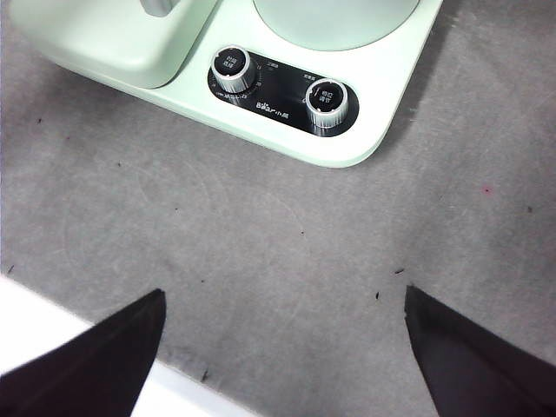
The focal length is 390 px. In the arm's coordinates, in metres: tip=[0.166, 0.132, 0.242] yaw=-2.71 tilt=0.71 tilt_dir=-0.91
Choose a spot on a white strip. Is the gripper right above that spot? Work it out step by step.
White strip: at (36, 325)
Going straight down, the gripper lands at: (335, 324)
Error right in the image ≈ -0.277 m
Error up in the image ≈ 0.000 m
Image right, in the arm's axes = (cos(yaw), sin(yaw)) = (cos(-2.71), sin(-2.71)) = (-0.908, -0.418)
Image up, in the arm's axes = (-sin(yaw), cos(yaw)) = (0.418, -0.908)
Move = error right × image right + error up × image up = -0.277 × (-0.908, -0.418) + 0.000 × (0.418, -0.908) = (0.252, 0.116) m
Goal = tip + move = (0.166, 0.132) + (0.252, 0.116) = (0.418, 0.248) m
Length of the move = √(0.252² + 0.116²) = 0.277 m
Lined up (within 0.02 m)? 0.277 ≥ 0.02, so no
